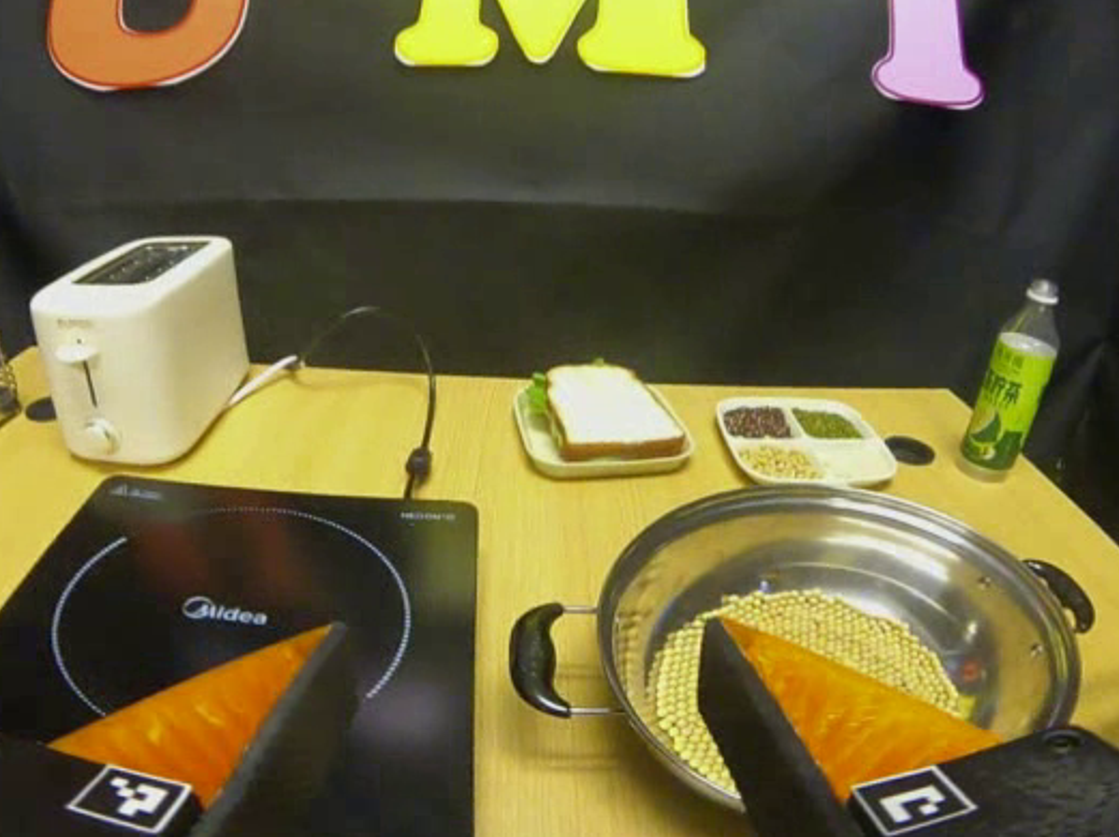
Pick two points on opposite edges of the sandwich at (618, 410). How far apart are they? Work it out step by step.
Real span ~ 10.4 cm
Edge pixels: (540, 413), (667, 409)
Apparent span = sqrt((667 - 540)**2 + (413 - 409)**2) = 127 px
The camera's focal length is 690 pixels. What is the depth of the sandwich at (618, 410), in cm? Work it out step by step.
Depth = focal length * real span / apparent span = 690 * 10.4 / 127 = 56.5 cm
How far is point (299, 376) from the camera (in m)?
0.652
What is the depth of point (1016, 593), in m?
0.287
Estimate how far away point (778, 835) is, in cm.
7.8
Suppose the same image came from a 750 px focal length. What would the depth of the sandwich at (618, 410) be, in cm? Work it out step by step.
Depth = focal length * real span / apparent span = 750 * 10.4 / 127 = 61.4 cm
